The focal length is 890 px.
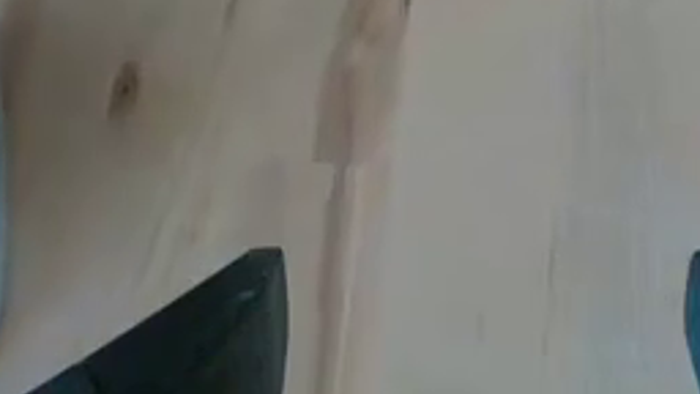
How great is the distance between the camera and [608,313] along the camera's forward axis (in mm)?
230

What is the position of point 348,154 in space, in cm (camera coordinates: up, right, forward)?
(1.3, 0.0, 25.7)

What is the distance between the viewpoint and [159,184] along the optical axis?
26.1 centimetres

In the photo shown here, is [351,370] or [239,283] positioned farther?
[351,370]

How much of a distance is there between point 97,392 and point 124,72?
218 millimetres

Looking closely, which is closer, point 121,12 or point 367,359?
point 367,359

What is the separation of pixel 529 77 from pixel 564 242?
52 mm

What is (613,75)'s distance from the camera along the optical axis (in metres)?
0.256

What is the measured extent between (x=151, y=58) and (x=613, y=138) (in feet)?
0.466

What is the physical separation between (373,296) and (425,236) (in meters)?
0.022

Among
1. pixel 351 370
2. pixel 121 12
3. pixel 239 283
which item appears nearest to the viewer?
pixel 239 283

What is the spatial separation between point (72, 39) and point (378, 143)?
10.5 centimetres

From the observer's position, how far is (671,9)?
0.262 metres

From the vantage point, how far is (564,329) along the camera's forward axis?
23.0 centimetres

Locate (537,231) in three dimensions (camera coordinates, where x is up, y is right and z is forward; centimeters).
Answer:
(-0.9, 5.2, 24.1)

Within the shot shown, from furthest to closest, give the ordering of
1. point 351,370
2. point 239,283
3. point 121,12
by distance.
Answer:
1. point 121,12
2. point 351,370
3. point 239,283

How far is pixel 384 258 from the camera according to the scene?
0.244 metres

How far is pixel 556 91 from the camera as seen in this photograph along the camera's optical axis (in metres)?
0.256

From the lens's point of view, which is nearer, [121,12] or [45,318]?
[45,318]

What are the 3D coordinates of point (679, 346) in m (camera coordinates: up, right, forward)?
(-0.038, 0.085, 0.225)

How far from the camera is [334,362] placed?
23.5 cm

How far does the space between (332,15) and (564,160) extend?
0.281ft

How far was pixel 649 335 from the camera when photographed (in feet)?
0.744
